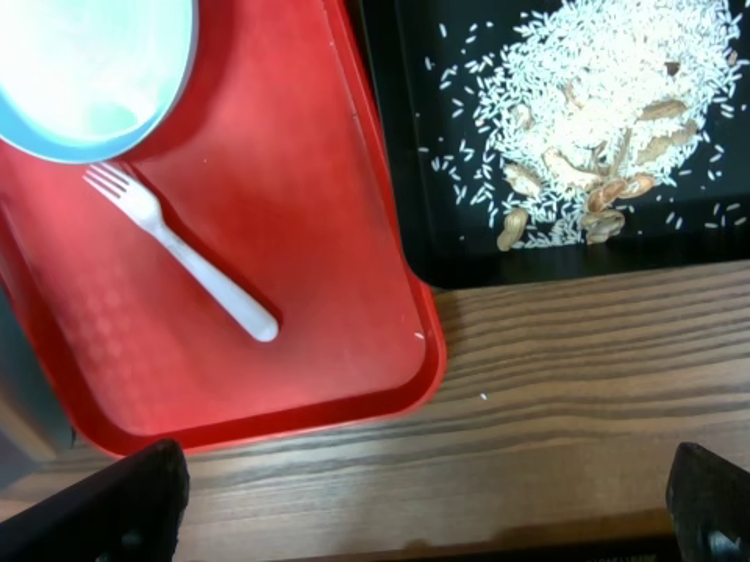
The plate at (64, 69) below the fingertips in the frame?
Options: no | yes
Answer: no
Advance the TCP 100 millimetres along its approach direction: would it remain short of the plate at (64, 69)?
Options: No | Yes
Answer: Yes
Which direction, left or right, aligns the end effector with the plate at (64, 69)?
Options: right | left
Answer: left
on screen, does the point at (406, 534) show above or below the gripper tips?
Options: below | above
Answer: below
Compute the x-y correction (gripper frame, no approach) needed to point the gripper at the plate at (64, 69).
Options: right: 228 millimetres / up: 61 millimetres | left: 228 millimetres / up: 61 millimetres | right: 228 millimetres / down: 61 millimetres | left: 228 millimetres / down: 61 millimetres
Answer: left: 228 millimetres / up: 61 millimetres
